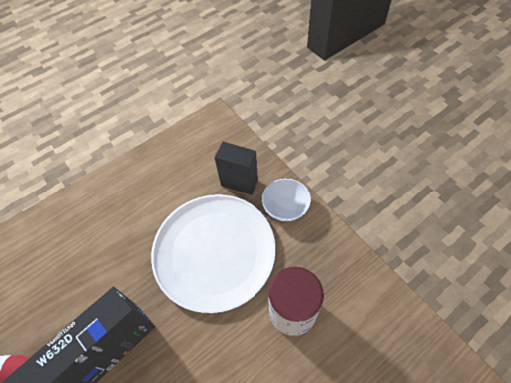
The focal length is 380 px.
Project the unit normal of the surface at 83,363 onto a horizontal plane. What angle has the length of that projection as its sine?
About 90 deg
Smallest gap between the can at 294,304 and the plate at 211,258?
About 2 cm
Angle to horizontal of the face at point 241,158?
About 1 deg
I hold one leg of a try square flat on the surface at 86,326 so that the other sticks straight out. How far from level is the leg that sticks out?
About 90 deg
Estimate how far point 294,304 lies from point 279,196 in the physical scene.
About 25 cm
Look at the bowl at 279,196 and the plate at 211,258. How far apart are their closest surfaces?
About 1 cm
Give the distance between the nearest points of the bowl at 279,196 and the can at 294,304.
About 11 cm
